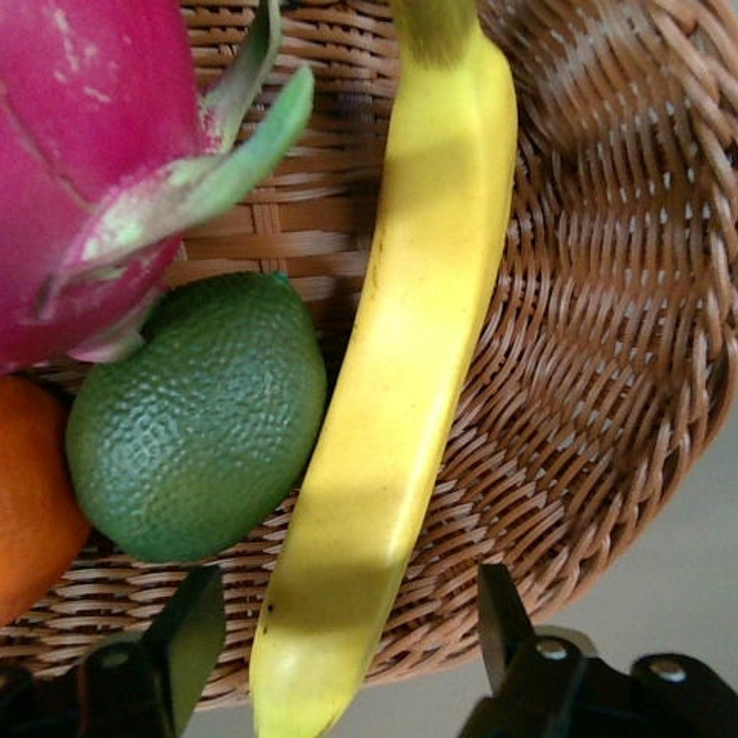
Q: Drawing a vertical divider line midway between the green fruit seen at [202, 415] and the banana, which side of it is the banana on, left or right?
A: Right.
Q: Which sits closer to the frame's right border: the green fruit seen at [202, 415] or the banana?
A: The banana.
